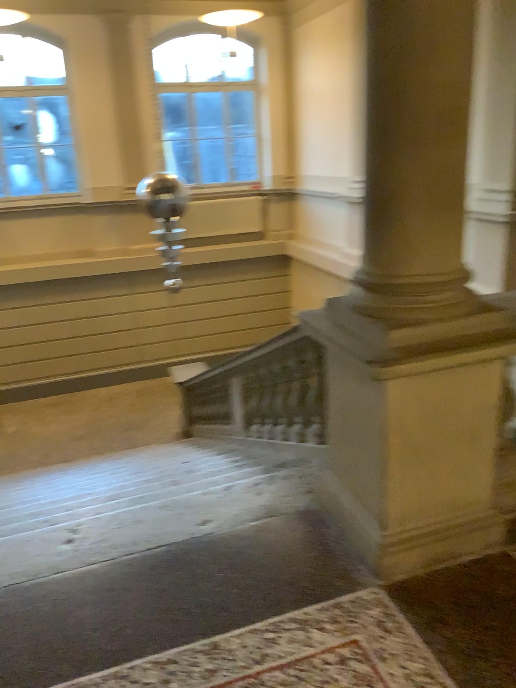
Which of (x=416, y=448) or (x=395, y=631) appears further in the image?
(x=416, y=448)

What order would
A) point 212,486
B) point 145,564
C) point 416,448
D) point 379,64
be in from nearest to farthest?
point 379,64
point 416,448
point 145,564
point 212,486

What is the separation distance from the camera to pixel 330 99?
77.4 inches

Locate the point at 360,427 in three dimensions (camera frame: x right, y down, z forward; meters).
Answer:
(0.37, 0.33, 2.07)

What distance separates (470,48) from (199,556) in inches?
82.5

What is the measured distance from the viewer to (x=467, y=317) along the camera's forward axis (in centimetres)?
202

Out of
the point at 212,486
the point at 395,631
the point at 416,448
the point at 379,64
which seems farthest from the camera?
the point at 212,486

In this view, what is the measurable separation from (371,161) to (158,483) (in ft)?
7.41

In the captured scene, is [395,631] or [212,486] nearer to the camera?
[395,631]

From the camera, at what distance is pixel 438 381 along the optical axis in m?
2.07

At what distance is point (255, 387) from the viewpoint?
4000 mm

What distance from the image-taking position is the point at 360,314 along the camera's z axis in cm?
200

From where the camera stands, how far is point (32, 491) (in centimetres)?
395

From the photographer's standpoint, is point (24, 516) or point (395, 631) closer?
point (395, 631)

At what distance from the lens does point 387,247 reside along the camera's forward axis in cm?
194

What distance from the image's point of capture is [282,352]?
332 cm

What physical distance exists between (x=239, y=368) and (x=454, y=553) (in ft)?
6.73

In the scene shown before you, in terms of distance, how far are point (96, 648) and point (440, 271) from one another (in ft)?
5.67

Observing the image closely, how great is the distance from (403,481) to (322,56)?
158 cm

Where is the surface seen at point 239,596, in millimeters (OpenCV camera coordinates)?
(-65, 954, 2088)

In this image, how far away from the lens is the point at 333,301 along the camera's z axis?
214 cm

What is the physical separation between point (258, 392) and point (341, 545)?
1795 mm

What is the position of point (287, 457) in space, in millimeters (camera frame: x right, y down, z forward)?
(184, 722, 3412)
